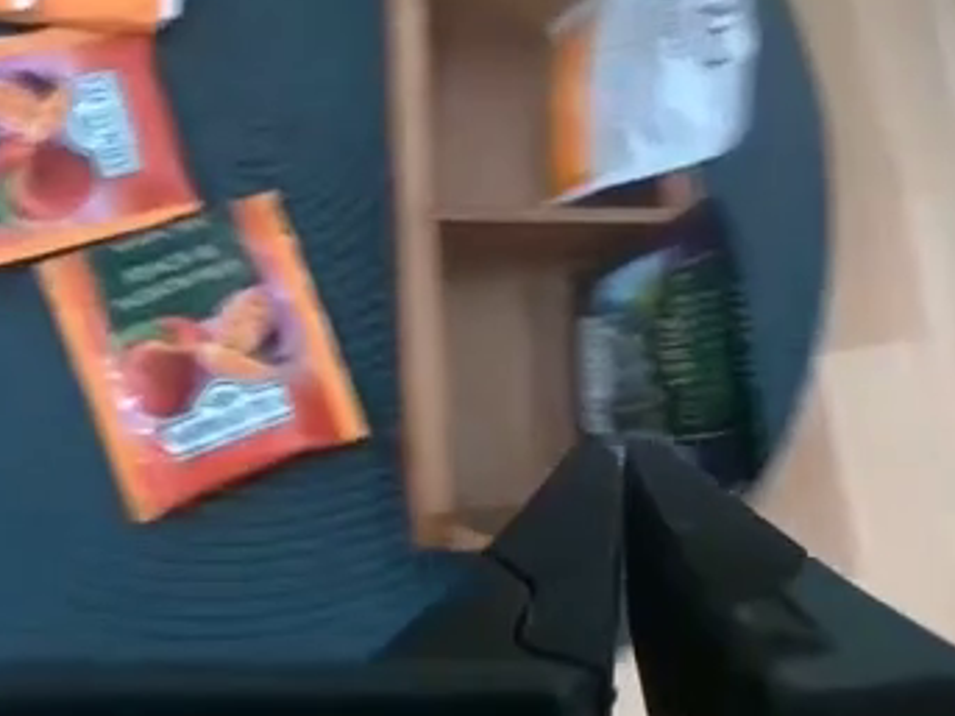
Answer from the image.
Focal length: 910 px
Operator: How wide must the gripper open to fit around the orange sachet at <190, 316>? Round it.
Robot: about 7 centimeters
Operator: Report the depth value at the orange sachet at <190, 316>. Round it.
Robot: about 25 centimeters
